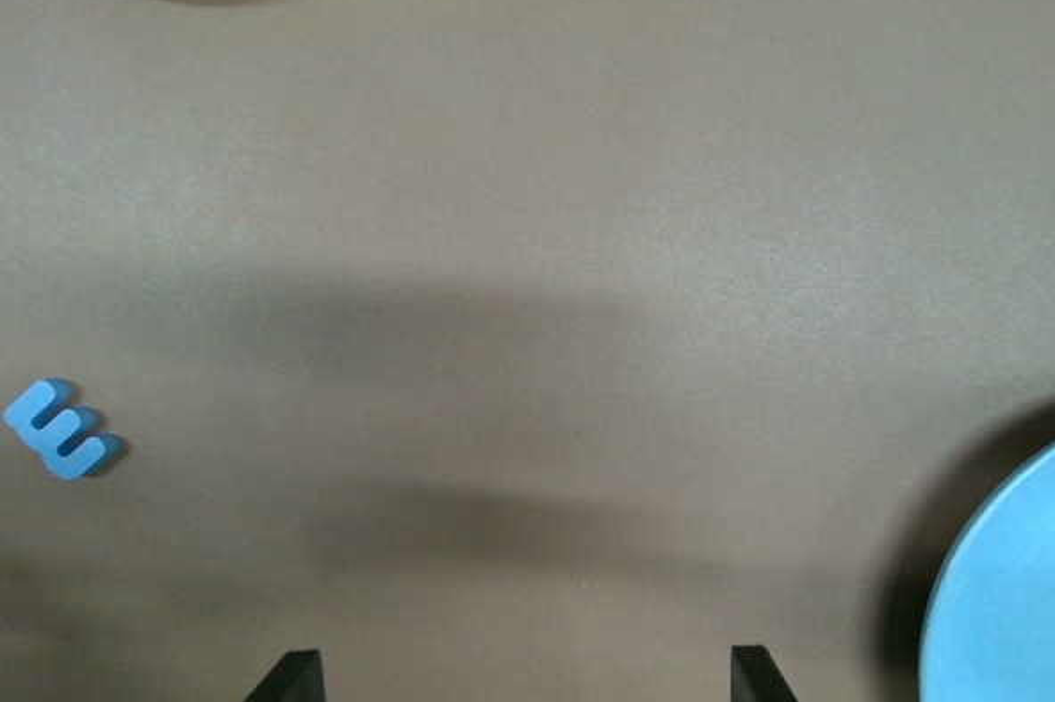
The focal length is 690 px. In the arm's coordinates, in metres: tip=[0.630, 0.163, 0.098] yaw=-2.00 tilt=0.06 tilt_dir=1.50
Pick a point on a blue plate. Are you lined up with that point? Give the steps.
Blue plate: at (1036, 603)
Where the gripper would land: (557, 524)
Offset right in the picture ≈ 0.181 m
Offset up in the picture ≈ -0.030 m
Picture right, in the arm's axes = (cos(yaw), sin(yaw)) = (cos(-2.00), sin(-2.00)) = (-0.416, -0.909)
Picture up, in the arm's axes = (-sin(yaw), cos(yaw)) = (0.909, -0.416)
Move = offset right × picture right + offset up × picture up = 0.181 × (-0.416, -0.909) + (-0.030) × (0.909, -0.416) = (-0.103, -0.152) m
Goal = tip + move = (0.630, 0.163) + (-0.103, -0.152) = (0.527, 0.011) m
Length of the move = √((-0.103)² + (-0.152)²) = 0.184 m
Lined up (within 0.02 m)? 0.184 ≥ 0.02, so no
